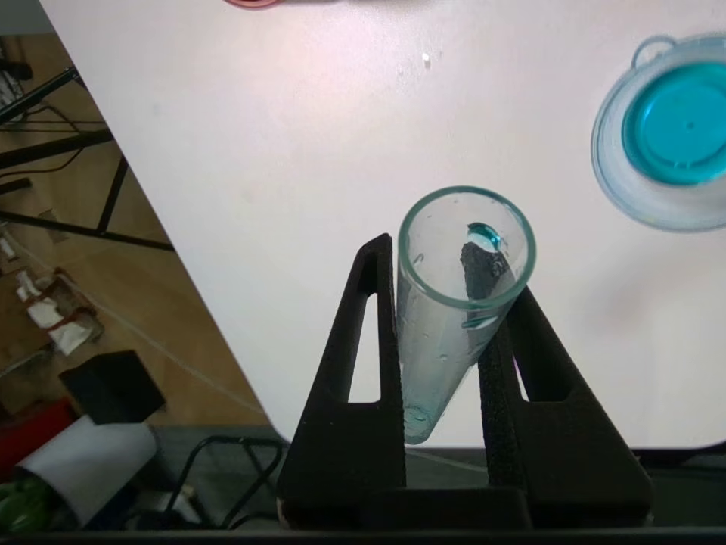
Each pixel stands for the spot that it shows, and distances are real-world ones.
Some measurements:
**Tell me the distance between point (237,225) and point (547,73).**
approx 27.6 centimetres

**Please report the distance between the lens and point (330,165).**
Roughly 35.8 centimetres.

**Are the camera and point (633,123) more than 10 centimetres apart?**
Yes.

**Could you estimate how far point (237,225) is from the camera?**
Its depth is about 42.8 centimetres.

**Not the pixel distance, the real one: how far is point (633,123) from point (234,129)?**
That's roughly 27.9 centimetres.

**I need to know: is point (178,343) over 110 centimetres from the camera?**
Yes.

**Depth to point (465,98), please.**
The camera is 29.3 centimetres from point (465,98).

**Distance of point (234,129) from the lens?**
Around 38.4 centimetres.

